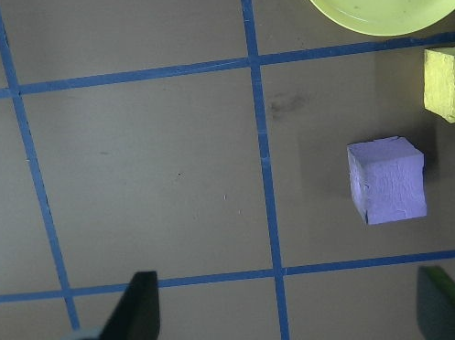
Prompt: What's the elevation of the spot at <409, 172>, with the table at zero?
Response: The spot at <409, 172> is 0.058 meters above the table.

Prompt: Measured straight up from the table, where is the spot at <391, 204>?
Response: Measured up from the table, the spot at <391, 204> is at 0.060 meters.

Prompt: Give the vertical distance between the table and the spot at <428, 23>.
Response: The spot at <428, 23> is 0.019 meters above the table.

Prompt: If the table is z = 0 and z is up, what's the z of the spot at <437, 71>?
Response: Relative to the table, the height of the spot at <437, 71> is 0.030 meters.

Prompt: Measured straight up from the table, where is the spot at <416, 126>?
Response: Relative to the table, the height of the spot at <416, 126> is 0.000 meters.

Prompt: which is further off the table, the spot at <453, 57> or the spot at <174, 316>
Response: The one that's higher is the spot at <453, 57>.

